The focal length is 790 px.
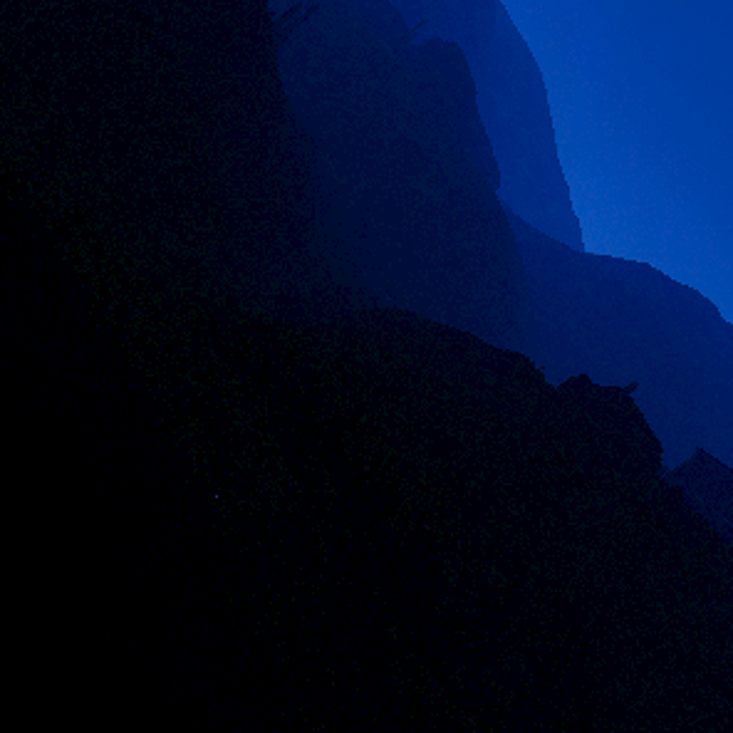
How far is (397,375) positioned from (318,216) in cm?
2132

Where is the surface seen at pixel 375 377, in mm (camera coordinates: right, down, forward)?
(196, 233, 22998)

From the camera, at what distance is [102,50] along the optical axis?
2255cm

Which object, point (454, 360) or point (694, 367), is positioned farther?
point (694, 367)

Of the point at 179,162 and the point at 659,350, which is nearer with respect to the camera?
the point at 179,162

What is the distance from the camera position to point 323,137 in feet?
178

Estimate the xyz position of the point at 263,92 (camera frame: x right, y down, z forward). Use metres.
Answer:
(-4.36, -11.61, 32.30)

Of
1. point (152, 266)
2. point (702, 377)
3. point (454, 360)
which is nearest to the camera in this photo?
point (152, 266)

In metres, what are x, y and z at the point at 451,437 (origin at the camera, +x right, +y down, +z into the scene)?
(2.38, 1.92, 23.14)

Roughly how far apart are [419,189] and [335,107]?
8.63 metres

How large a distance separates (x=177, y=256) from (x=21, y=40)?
7245 millimetres

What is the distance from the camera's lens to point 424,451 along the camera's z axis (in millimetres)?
21374

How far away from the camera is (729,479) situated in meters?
42.9

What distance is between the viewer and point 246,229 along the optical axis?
30.2 metres

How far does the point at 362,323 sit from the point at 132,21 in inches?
520

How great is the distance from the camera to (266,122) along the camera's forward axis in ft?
108

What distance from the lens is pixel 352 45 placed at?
196 feet

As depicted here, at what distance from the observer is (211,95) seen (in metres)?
27.0

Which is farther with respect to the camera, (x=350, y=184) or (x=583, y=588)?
(x=350, y=184)

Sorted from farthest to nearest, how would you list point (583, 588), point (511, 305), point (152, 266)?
point (511, 305) > point (583, 588) > point (152, 266)

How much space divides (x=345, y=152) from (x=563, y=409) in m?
32.9

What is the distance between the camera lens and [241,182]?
2923 centimetres

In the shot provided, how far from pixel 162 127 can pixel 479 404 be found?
13.5 metres
